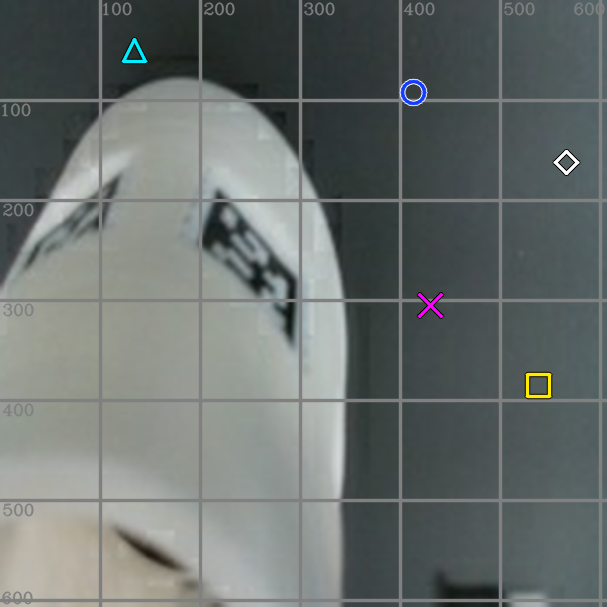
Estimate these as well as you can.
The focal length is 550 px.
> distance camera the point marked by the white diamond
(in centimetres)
16 centimetres.
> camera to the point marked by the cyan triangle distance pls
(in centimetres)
15 centimetres.
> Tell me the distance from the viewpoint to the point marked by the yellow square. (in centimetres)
17 centimetres.
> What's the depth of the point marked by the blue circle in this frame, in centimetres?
15 centimetres.
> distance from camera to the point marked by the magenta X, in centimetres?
16 centimetres.
